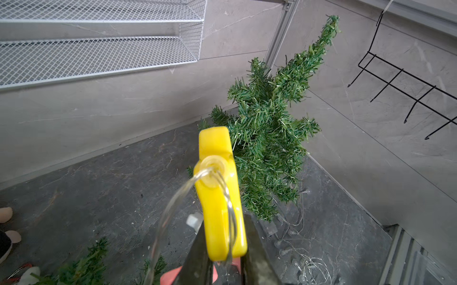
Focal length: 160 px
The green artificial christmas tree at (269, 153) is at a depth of 30.2 cm.
